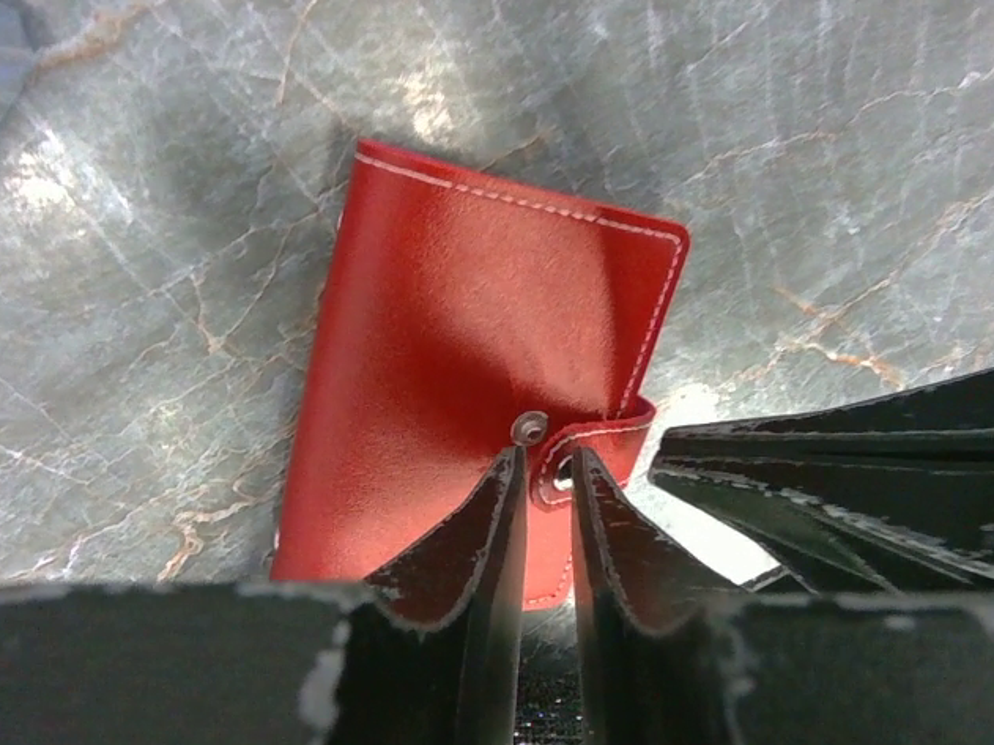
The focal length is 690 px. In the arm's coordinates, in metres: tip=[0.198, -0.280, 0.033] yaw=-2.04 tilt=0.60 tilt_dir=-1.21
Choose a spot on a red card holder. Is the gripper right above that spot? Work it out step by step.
Red card holder: pixel (503, 279)
Spot straight below the gripper: (530, 443)
Offset right in the image ≈ -0.006 m
Offset up in the image ≈ 0.040 m
Image right, in the arm's axes = (cos(yaw), sin(yaw)) = (cos(-2.04), sin(-2.04)) = (-0.452, -0.892)
Image up, in the arm's axes = (-sin(yaw), cos(yaw)) = (0.892, -0.452)
Move = offset right · image right + offset up · image up = -0.006 · (-0.452, -0.892) + 0.040 · (0.892, -0.452) = (0.038, -0.013) m
Target = tip + move = (0.198, -0.280) + (0.038, -0.013) = (0.236, -0.293) m
Length of the move = √(0.038² + (-0.013)²) = 0.040 m
Lined up (within 0.02 m)? 0.040 ≥ 0.02, so no
